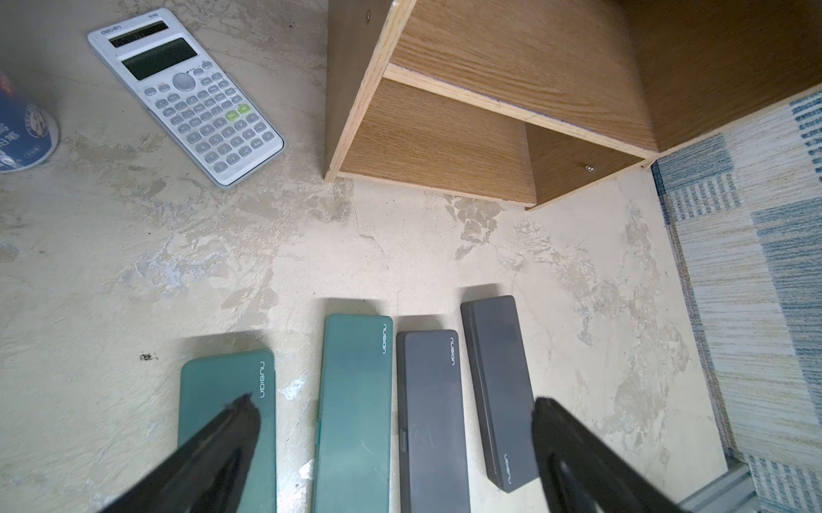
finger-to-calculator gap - 32.6 cm
